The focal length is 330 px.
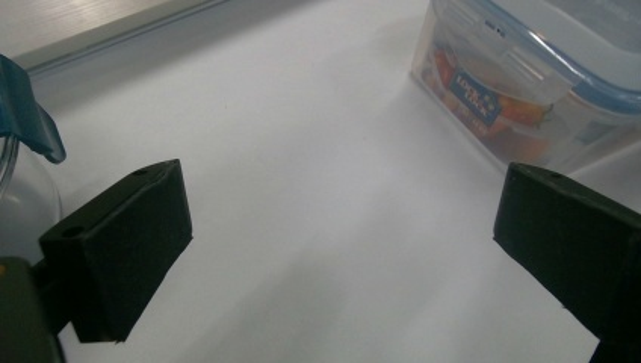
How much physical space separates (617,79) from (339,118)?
0.125m

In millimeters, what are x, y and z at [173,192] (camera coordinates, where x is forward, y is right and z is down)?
(88, -40, 3)

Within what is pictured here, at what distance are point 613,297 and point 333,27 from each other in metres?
0.241

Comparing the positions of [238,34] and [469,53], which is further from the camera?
[238,34]

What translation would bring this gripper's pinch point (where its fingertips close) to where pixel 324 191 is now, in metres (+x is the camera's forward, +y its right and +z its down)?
(0.056, -0.008, 0.003)

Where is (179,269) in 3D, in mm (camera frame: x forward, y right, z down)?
(141, -61, 38)

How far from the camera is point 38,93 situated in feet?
0.641

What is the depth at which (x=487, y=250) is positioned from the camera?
0.506 feet

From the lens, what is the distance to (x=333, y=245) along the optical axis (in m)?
0.151

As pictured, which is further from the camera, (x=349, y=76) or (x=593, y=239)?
(x=349, y=76)

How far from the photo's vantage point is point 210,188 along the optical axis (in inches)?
6.50

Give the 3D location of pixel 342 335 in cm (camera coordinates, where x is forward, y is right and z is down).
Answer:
(13.0, 0.9, 6.1)

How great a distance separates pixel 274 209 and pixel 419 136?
96 millimetres

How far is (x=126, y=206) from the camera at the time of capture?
0.228ft

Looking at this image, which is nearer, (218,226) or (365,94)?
(218,226)

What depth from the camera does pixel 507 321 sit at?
0.447ft

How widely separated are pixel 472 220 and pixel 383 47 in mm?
144

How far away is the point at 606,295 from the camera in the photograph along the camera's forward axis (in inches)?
2.46

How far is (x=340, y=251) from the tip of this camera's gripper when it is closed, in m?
0.049

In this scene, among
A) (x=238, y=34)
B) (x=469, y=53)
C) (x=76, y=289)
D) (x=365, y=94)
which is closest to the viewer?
(x=76, y=289)

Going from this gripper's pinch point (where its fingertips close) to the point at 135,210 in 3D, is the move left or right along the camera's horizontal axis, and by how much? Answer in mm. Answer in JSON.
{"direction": "left", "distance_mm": 51}

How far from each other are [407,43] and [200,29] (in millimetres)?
155

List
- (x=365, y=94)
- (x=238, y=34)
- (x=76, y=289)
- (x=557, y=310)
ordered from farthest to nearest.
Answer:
(x=238, y=34)
(x=365, y=94)
(x=557, y=310)
(x=76, y=289)

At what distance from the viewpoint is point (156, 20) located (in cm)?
23.4

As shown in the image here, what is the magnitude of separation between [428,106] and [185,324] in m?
0.179

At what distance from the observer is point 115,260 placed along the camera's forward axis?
0.215 feet

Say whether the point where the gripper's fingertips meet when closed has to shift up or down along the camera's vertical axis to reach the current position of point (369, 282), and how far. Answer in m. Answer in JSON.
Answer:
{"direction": "down", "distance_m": 0.042}
